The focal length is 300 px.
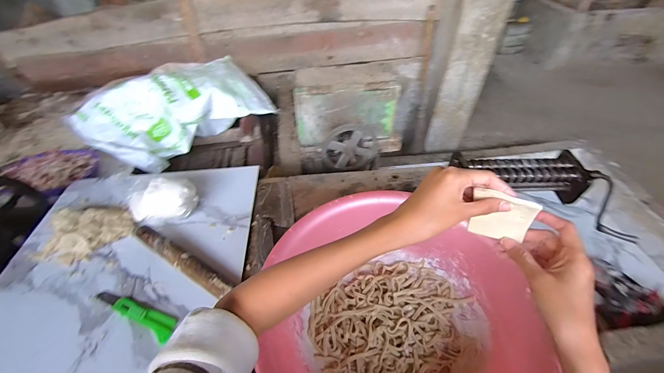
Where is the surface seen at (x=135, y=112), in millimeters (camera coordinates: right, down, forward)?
(-751, -281, 1162)

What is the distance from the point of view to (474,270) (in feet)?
1.74

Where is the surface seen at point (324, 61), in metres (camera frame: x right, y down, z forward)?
(-0.041, -0.712, 1.727)

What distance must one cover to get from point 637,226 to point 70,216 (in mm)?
2264

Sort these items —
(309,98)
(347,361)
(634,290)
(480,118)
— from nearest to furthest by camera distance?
(347,361)
(309,98)
(634,290)
(480,118)

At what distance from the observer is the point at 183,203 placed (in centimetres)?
65.6

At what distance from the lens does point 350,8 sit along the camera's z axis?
5.080 ft

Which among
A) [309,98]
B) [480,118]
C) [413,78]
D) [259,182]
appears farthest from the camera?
[480,118]

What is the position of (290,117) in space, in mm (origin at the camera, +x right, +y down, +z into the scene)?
(-181, -298, 1321)

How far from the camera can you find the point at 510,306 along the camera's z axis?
0.47 m

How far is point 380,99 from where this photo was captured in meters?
1.05

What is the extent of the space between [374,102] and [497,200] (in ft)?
2.66

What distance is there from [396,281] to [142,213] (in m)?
0.55

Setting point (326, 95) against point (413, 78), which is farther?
point (413, 78)

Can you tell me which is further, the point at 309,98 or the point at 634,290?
the point at 634,290

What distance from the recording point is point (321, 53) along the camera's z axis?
1698mm

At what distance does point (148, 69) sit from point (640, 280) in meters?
2.66

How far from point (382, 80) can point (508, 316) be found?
29.71 inches

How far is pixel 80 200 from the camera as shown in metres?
0.75

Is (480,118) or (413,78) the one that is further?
(480,118)

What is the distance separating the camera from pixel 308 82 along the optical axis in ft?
3.25

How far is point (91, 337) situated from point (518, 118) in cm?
264.2

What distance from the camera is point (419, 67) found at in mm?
1779
